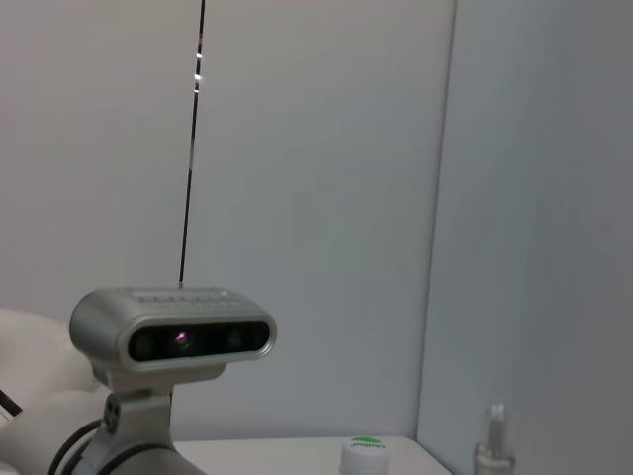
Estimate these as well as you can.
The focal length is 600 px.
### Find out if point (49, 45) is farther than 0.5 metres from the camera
Yep.

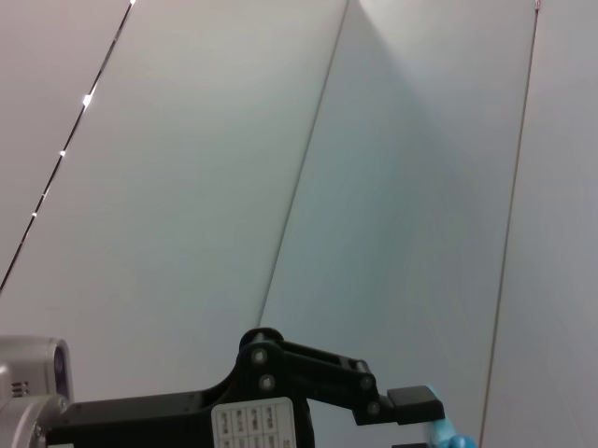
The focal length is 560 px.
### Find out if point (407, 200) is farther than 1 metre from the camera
Nope.

